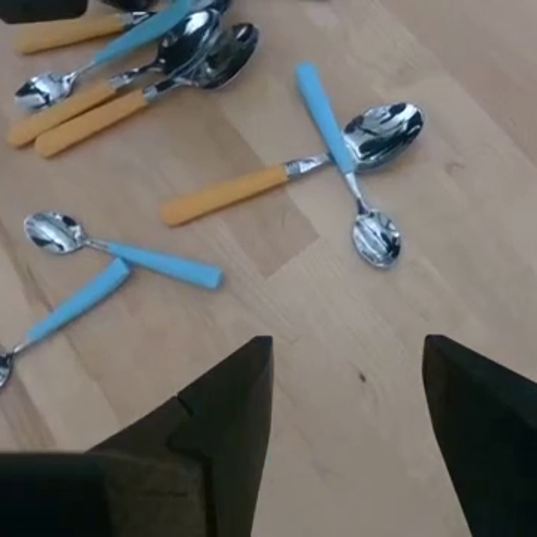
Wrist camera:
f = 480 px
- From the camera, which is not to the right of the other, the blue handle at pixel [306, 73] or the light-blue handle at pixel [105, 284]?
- The light-blue handle.
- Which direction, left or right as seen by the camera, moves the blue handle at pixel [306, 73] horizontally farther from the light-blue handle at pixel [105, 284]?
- Right.
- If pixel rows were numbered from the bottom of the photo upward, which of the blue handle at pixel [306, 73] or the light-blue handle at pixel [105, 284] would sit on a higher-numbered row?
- The blue handle.
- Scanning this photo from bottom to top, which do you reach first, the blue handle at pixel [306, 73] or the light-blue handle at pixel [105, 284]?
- The light-blue handle.
